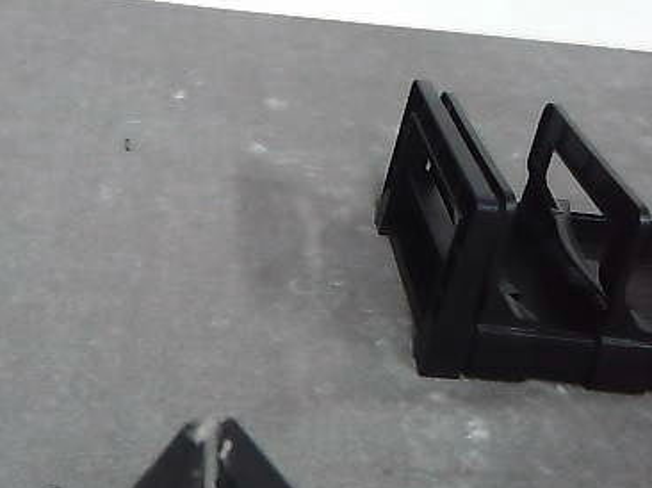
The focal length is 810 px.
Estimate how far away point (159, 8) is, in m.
0.69
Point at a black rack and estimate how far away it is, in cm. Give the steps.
Pixel: (528, 316)
Endpoints: (565, 379), (585, 139)
Size in pixels = sqrt((585 - 565)**2 + (379 - 139)**2) = 241 px
Real size ~ 10.0 cm
Depth = focal length * real size / size in pixels = 810 * 10.0 / 241 = 33.6 cm
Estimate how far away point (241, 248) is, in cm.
38.5
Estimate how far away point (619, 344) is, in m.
0.32
